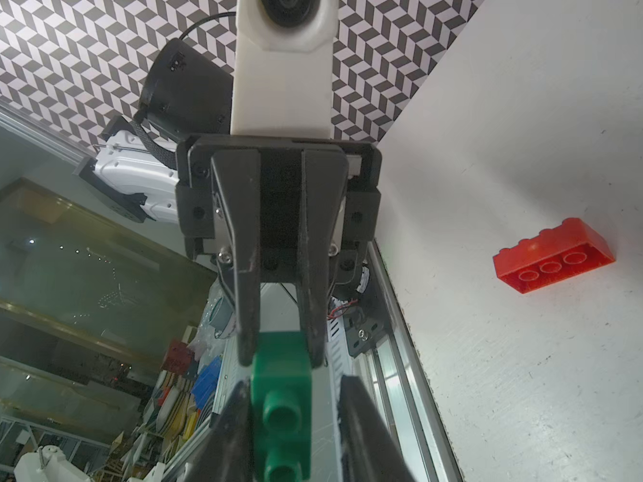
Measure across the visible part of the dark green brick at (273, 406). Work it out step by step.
Real size ≈ 1.5 cm
Edges: (251, 406), (312, 406)
Size in the image = 312 - 251 = 61 px
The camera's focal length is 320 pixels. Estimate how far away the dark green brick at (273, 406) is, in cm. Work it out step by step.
Depth = focal length * real size / size in the image = 320 * 1.5 / 61 = 7.9 cm
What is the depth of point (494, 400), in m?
0.231
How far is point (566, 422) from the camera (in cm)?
19.2
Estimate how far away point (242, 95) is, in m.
0.146
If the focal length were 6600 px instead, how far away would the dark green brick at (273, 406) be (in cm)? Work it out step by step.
Depth = focal length * real size / size in the image = 6600 * 1.5 / 61 = 162.3 cm
